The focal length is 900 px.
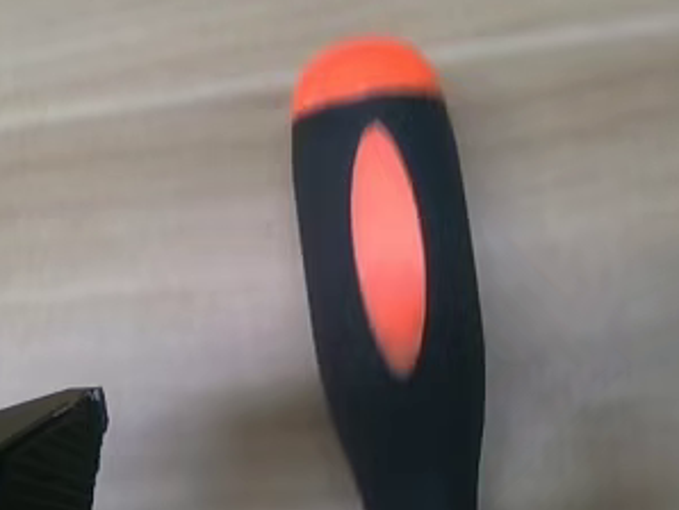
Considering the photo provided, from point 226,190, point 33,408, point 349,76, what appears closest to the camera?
point 33,408

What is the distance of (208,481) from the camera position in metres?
0.145

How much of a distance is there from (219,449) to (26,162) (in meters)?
0.062

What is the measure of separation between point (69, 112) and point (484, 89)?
7.3 centimetres

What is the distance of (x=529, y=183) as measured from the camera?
0.495 ft

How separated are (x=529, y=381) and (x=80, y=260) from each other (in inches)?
3.09

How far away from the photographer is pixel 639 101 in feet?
0.499

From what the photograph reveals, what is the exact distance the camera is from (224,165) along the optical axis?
0.514 ft

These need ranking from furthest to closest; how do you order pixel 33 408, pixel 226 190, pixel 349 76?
pixel 226 190, pixel 349 76, pixel 33 408

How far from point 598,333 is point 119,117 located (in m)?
0.090

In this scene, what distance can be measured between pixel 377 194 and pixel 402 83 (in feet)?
0.058

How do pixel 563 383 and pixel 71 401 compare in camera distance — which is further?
pixel 563 383

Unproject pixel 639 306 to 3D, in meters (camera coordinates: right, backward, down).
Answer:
(0.048, -0.145, 0.008)

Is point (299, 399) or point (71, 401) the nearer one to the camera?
point (71, 401)

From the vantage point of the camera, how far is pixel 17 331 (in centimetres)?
15.5

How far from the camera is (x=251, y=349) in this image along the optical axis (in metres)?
0.149

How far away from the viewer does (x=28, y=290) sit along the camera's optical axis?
6.14 inches

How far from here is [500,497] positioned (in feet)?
0.460

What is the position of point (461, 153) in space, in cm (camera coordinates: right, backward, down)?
(2.0, -15.3, -1.7)

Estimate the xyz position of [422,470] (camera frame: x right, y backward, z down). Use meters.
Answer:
(0.012, -0.127, 0.031)

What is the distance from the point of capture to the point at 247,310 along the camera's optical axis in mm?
151

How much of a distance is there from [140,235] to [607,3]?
8.9 cm

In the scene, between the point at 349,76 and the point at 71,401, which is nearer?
the point at 71,401
